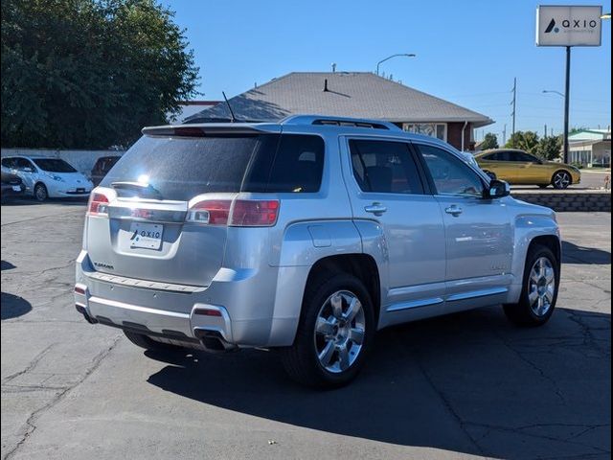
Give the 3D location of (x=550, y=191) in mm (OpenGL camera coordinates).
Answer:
(8246, 1312, -23562)

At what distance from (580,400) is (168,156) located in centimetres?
356

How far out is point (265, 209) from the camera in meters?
4.71

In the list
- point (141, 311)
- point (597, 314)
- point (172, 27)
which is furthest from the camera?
point (172, 27)

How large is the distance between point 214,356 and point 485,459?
2812 millimetres

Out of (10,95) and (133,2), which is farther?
(133,2)

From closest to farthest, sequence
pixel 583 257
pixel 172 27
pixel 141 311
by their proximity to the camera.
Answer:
pixel 141 311 → pixel 583 257 → pixel 172 27

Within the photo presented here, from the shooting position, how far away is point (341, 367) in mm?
5309

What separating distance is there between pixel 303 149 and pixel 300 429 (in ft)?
6.63

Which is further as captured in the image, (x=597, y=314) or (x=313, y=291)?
(x=597, y=314)

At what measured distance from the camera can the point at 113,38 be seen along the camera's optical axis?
3300 centimetres

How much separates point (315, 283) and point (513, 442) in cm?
171

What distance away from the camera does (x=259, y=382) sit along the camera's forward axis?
5.48 metres

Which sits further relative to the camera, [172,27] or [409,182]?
[172,27]

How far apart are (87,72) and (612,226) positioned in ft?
94.0

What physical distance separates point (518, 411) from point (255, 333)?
6.36 ft

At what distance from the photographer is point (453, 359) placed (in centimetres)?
613

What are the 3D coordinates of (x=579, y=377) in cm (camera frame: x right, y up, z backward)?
(222, -119, -565)

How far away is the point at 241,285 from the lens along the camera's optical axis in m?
4.58

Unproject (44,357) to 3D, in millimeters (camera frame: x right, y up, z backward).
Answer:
(-2234, -1091, -5941)

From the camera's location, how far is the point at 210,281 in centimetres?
465

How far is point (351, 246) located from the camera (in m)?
5.22

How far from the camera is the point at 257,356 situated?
618cm
